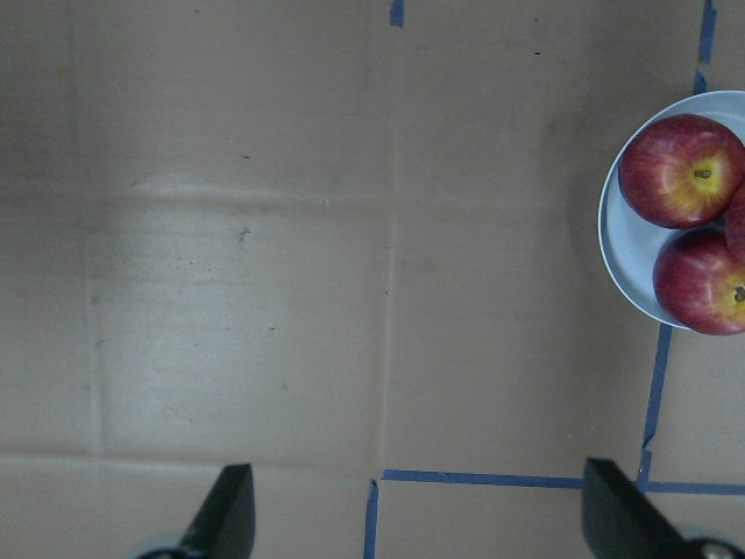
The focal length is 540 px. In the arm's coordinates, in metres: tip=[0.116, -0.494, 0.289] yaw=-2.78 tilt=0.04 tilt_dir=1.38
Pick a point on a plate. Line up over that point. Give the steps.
Plate: pixel (632, 241)
Going straight down, the gripper lands at: (398, 305)
Gap right in the image ≈ 0.186 m
Gap up in the image ≈ 0.051 m
Image right, in the arm's axes = (cos(yaw), sin(yaw)) = (cos(-2.78), sin(-2.78)) = (-0.935, -0.354)
Image up, in the arm's axes = (-sin(yaw), cos(yaw)) = (0.354, -0.935)
Move = gap right * image right + gap up * image up = 0.186 * (-0.935, -0.354) + 0.051 * (0.354, -0.935) = (-0.156, -0.114) m
Goal = tip + move = (0.116, -0.494) + (-0.156, -0.114) = (-0.040, -0.608) m
Distance to move = sqrt((-0.156)^2 + (-0.114)^2) = 0.193 m
Lined up before the move (within 0.02 m)? 0.193 >= 0.02, so no
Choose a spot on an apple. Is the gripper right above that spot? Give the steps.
Apple: pixel (681, 169)
Going straight down, the gripper lands at: (398, 305)
Gap right in the image ≈ 0.186 m
Gap up in the image ≈ 0.103 m
Image right, in the arm's axes = (cos(yaw), sin(yaw)) = (cos(-2.78), sin(-2.78)) = (-0.935, -0.354)
Image up, in the arm's axes = (-sin(yaw), cos(yaw)) = (0.354, -0.935)
Move = gap right * image right + gap up * image up = 0.186 * (-0.935, -0.354) + 0.103 * (0.354, -0.935) = (-0.137, -0.162) m
Goal = tip + move = (0.116, -0.494) + (-0.137, -0.162) = (-0.021, -0.656) m
Distance to move = sqrt((-0.137)^2 + (-0.162)^2) = 0.212 m
Lined up (within 0.02 m)? 0.212 >= 0.02, so no
